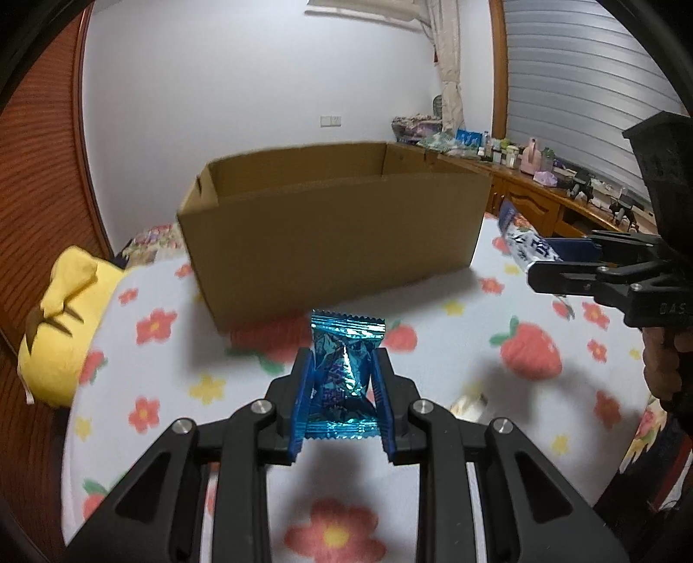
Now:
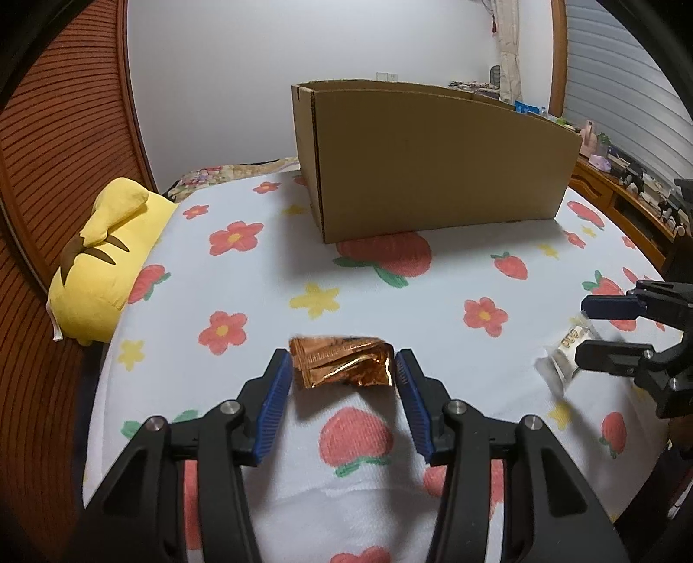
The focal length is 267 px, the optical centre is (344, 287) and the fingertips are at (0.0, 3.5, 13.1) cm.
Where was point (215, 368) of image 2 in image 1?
[139, 444]
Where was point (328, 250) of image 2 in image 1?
[223, 341]
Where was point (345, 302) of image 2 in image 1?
[229, 391]
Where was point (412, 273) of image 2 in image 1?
[290, 359]
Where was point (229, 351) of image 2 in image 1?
[148, 431]
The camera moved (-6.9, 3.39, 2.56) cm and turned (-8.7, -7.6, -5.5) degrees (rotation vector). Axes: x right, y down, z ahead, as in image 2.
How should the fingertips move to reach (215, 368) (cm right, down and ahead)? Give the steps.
In image 1: (139, 444)
Lens distortion: too large to triangulate
Estimated depth ≈ 13.9 cm
Right of the camera ≈ -7.6 cm
Down from the camera ≈ 4.8 cm
Offset = (right, down, depth) - fingertips = (-7.6, 4.8, 13.9) - (0.0, 3.5, 13.1) = (-7.6, 1.3, 0.8) cm
Between the fingers? no
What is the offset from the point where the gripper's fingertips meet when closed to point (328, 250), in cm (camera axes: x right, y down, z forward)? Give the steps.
In image 1: (223, 341)
Lens distortion: too large to triangulate
Estimated depth ≈ 21.2 cm
Right of the camera = (x - centre x) · depth / focal length = (328 - 344) · 21.2 / 267 = -1.3 cm
Down from the camera = (y - centre y) · depth / focal length = (250 - 287) · 21.2 / 267 = -2.9 cm
Offset = (right, down, depth) - fingertips = (-1.3, -2.9, 21.2) - (0.0, 3.5, 13.1) = (-1.3, -6.4, 8.1) cm
Between the fingers? no
